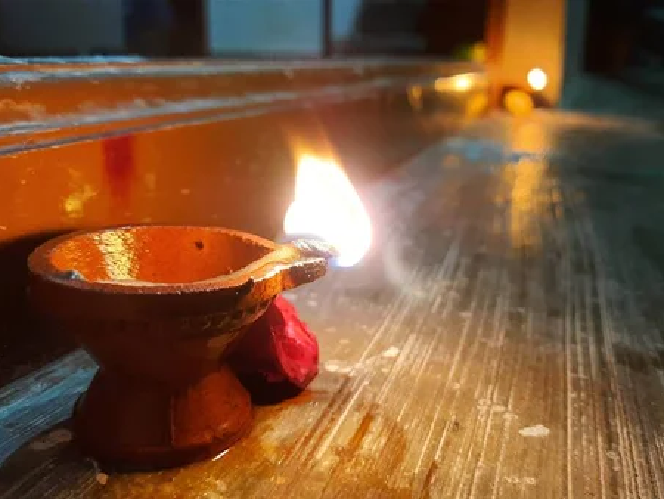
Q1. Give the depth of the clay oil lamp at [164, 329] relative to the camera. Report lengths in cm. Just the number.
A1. 21.6

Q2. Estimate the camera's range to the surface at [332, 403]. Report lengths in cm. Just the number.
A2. 26.0

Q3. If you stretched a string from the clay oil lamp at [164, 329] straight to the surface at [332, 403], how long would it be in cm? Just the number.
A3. 5.9

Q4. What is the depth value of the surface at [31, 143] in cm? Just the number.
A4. 25.5

